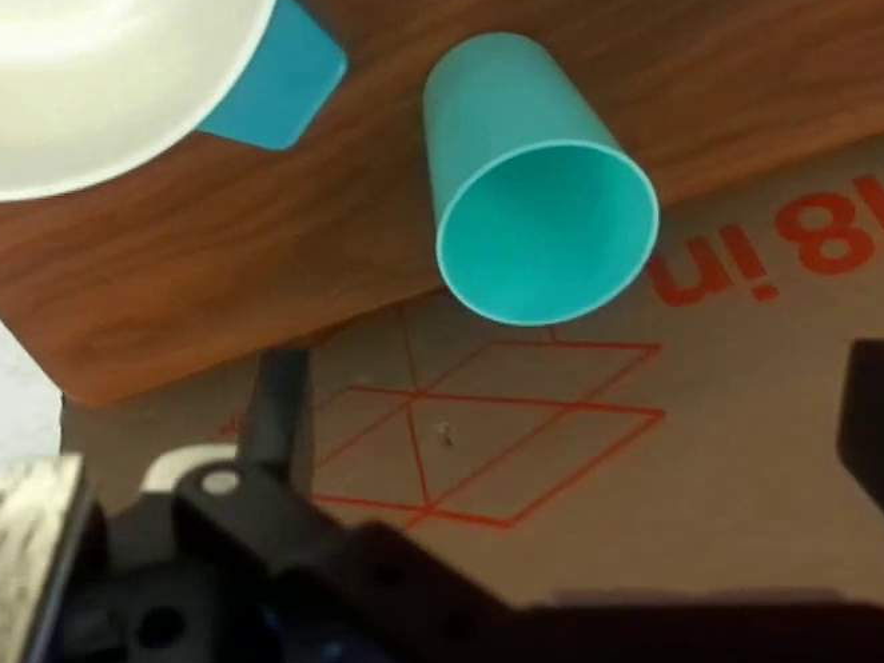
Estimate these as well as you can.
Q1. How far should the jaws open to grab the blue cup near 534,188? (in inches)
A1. About 1.8 inches.

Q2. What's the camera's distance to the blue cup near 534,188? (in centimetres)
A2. Looks like 24.0 centimetres.

